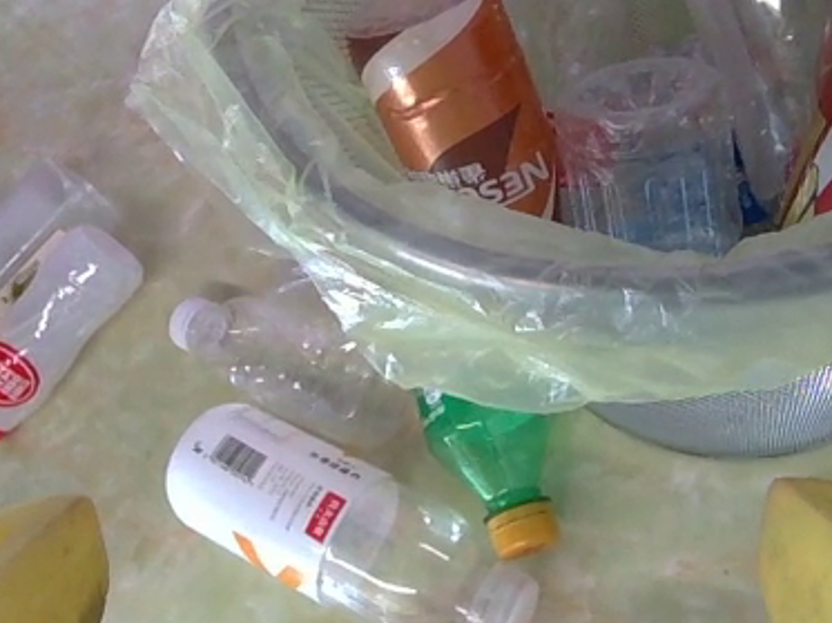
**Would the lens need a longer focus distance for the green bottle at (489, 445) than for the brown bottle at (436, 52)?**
yes

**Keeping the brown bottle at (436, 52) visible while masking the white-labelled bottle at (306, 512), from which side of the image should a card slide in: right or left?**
left

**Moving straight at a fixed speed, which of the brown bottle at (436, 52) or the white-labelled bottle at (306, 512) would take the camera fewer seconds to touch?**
the brown bottle

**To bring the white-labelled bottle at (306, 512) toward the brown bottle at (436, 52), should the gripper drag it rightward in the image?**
yes

